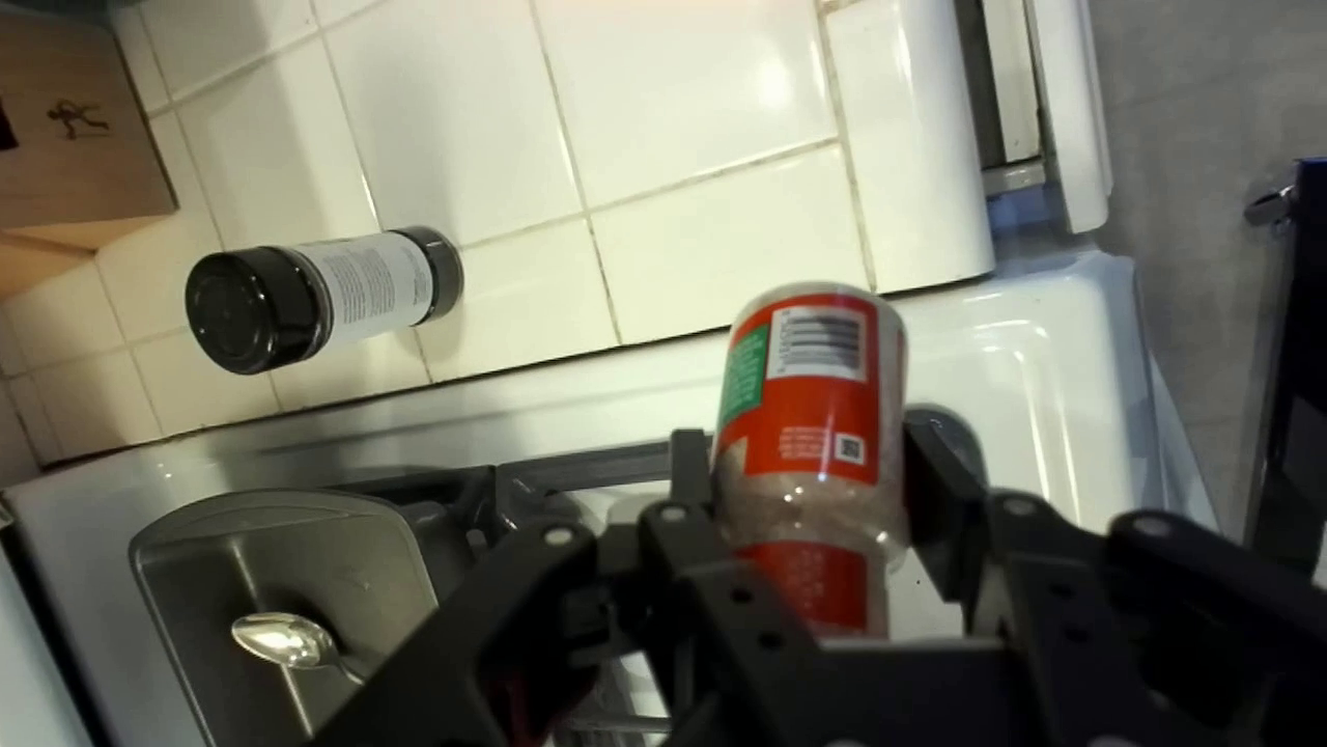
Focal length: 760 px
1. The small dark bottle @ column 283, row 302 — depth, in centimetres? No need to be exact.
The camera is 27 cm from the small dark bottle @ column 283, row 302.
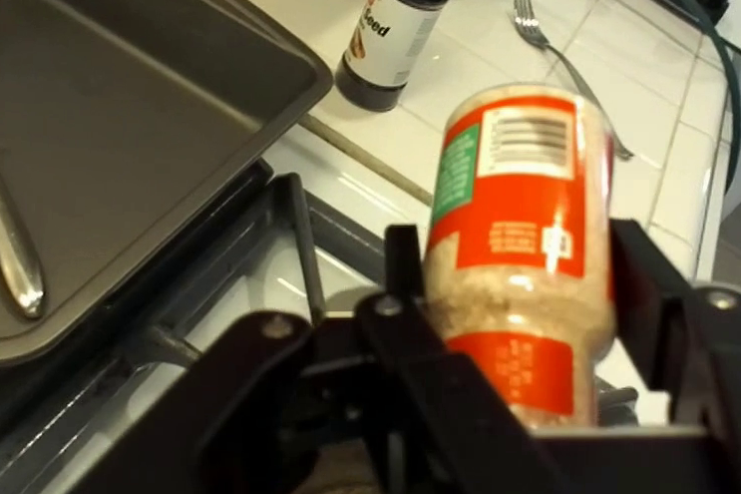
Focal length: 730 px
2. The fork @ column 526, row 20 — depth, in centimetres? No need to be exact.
The camera is 62 cm from the fork @ column 526, row 20.
